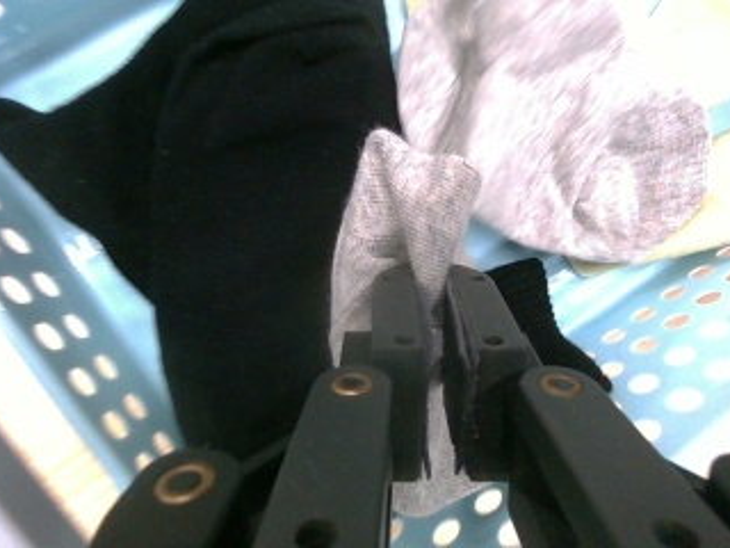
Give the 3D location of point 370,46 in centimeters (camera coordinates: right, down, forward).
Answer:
(0.2, -7.6, 16.5)

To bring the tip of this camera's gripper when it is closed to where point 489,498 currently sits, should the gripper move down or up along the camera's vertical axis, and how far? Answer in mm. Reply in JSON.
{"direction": "down", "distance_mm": 57}

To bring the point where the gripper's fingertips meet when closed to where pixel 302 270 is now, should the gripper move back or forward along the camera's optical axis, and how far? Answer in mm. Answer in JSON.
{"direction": "forward", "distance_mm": 59}

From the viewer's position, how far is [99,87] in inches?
5.46

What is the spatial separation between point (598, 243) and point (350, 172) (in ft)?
0.31

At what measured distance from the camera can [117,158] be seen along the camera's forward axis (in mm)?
145

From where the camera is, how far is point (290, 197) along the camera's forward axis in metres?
0.17

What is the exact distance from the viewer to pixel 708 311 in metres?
0.16

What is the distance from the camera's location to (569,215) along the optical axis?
0.18 m

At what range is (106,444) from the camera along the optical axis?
13.0cm

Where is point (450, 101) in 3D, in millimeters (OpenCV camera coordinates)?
(29, -59, 168)

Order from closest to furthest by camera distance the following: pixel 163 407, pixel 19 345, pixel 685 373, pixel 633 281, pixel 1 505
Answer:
pixel 1 505 < pixel 19 345 < pixel 685 373 < pixel 163 407 < pixel 633 281

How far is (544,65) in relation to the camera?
0.512 ft

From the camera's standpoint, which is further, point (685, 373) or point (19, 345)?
point (685, 373)

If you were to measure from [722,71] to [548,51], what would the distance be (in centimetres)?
8.4

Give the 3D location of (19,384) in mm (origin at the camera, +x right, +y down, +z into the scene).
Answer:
(-79, 25, 115)

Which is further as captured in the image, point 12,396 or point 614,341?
point 614,341

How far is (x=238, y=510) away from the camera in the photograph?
5.7cm

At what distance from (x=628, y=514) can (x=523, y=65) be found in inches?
5.60

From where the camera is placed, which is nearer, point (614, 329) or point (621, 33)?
point (621, 33)

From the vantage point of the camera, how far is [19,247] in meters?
0.15

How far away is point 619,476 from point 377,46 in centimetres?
15.3

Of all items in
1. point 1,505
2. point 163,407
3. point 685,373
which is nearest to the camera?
point 1,505

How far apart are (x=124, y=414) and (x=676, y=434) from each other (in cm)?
15.2

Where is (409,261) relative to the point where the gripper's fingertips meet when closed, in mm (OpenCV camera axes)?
(-2, -11, 10)

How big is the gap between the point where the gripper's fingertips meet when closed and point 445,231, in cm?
1.9

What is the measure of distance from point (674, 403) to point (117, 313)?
175mm
